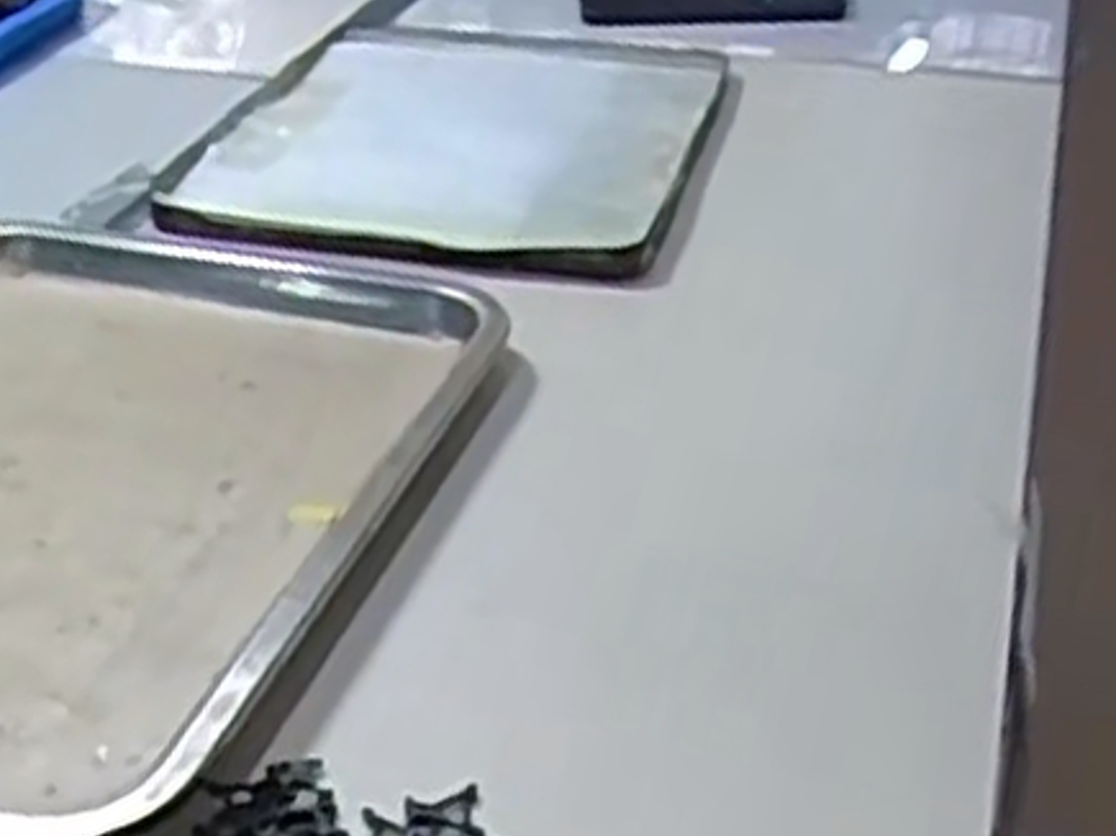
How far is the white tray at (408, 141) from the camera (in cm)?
91.9
